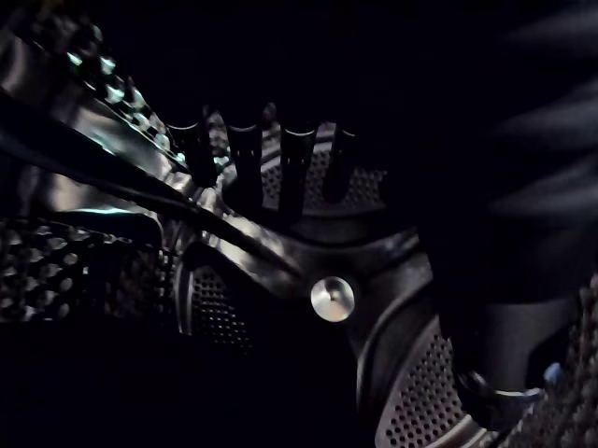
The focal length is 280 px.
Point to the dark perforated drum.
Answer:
[420, 412]

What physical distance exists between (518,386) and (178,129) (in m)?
0.12

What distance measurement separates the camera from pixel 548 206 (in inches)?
1.88

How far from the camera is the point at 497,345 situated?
63mm

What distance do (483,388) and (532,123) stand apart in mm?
60

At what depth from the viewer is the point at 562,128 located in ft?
0.16

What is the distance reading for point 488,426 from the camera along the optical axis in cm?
7.9

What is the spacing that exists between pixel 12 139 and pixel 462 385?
16.1 centimetres

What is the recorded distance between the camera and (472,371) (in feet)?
0.23

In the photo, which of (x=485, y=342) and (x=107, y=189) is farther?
(x=107, y=189)

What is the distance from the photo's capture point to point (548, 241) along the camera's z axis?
47 millimetres

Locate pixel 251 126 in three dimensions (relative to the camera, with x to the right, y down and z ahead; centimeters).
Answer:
(-2.0, -3.9, 10.4)

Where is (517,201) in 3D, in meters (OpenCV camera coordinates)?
(0.035, -0.005, 0.047)

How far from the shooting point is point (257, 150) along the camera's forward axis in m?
0.12

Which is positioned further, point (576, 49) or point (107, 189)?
point (107, 189)

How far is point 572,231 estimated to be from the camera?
0.05m

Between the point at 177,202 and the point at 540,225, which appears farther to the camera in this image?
the point at 177,202
